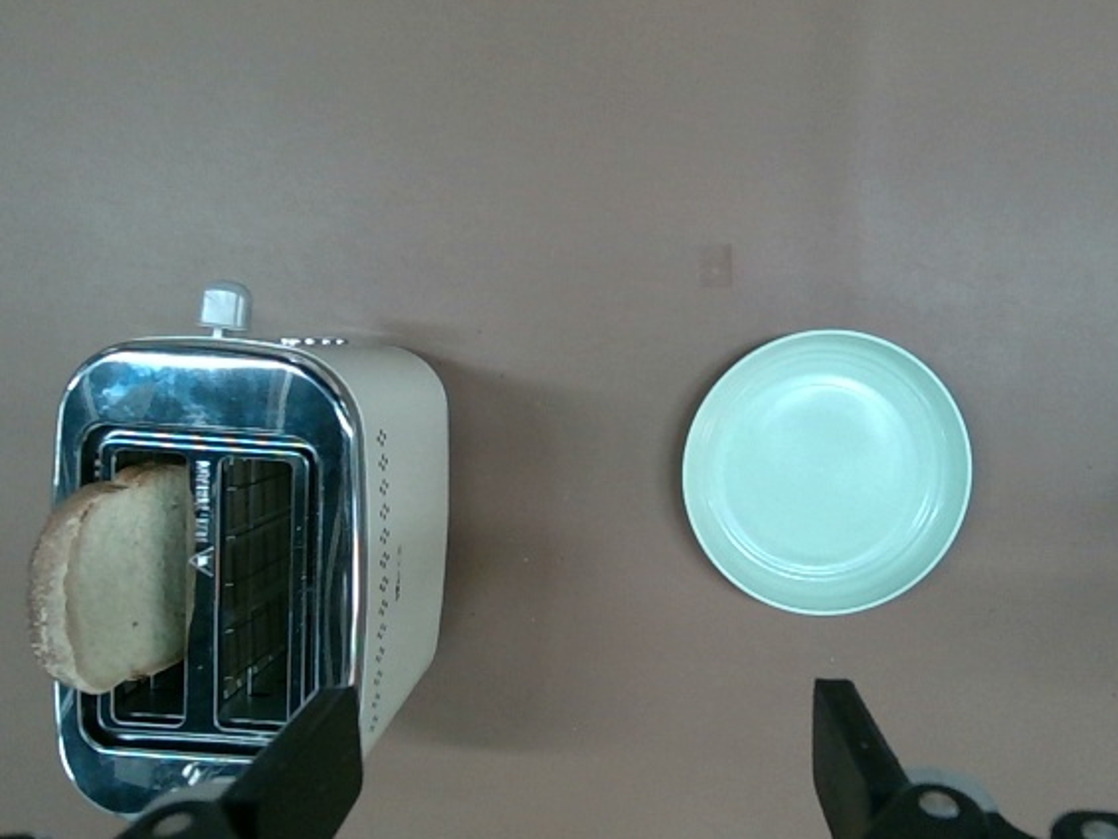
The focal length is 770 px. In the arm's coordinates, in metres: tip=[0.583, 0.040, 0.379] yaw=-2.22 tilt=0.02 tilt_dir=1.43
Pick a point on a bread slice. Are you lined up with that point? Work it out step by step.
Bread slice: pixel (111, 574)
Where the gripper would land: (636, 443)
Offset right in the picture ≈ -0.238 m
Offset up in the picture ≈ -0.029 m
Picture right, in the arm's axes = (cos(yaw), sin(yaw)) = (cos(-2.22), sin(-2.22)) = (-0.605, -0.797)
Picture up, in the arm's axes = (-sin(yaw), cos(yaw)) = (0.797, -0.605)
Move = offset right * picture right + offset up * picture up = -0.238 * (-0.605, -0.797) + (-0.029) * (0.797, -0.605) = (0.121, 0.207) m
Goal = tip + move = (0.583, 0.040) + (0.121, 0.207) = (0.704, 0.247) m
Distance to move = sqrt(0.121^2 + 0.207^2) = 0.240 m
Lined up (within 0.02 m)? 0.240 >= 0.02, so no
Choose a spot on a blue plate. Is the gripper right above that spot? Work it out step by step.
Blue plate: pixel (828, 452)
Where the gripper would land: (636, 443)
Offset right in the picture ≈ 0.135 m
Offset up in the picture ≈ -0.006 m
Picture right, in the arm's axes = (cos(yaw), sin(yaw)) = (cos(-2.22), sin(-2.22)) = (-0.605, -0.797)
Picture up, in the arm's axes = (-sin(yaw), cos(yaw)) = (0.797, -0.605)
Move = offset right * picture right + offset up * picture up = 0.135 * (-0.605, -0.797) + (-0.006) * (0.797, -0.605) = (-0.086, -0.104) m
Goal = tip + move = (0.583, 0.040) + (-0.086, -0.104) = (0.497, -0.064) m
Distance to move = sqrt((-0.086)^2 + (-0.104)^2) = 0.135 m
Lined up (within 0.02 m)? 0.135 >= 0.02, so no
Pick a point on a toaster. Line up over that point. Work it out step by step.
Toaster: pixel (309, 442)
Where the gripper would land: (636, 443)
Offset right in the picture ≈ -0.152 m
Offset up in the picture ≈ 0.029 m
Picture right, in the arm's axes = (cos(yaw), sin(yaw)) = (cos(-2.22), sin(-2.22)) = (-0.605, -0.797)
Picture up, in the arm's axes = (-sin(yaw), cos(yaw)) = (0.797, -0.605)
Move = offset right * picture right + offset up * picture up = -0.152 * (-0.605, -0.797) + 0.029 * (0.797, -0.605) = (0.115, 0.104) m
Goal = tip + move = (0.583, 0.040) + (0.115, 0.104) = (0.698, 0.144) m
Distance to move = sqrt(0.115^2 + 0.104^2) = 0.155 m
Lined up to begin with (within 0.02 m)? 0.155 >= 0.02, so no
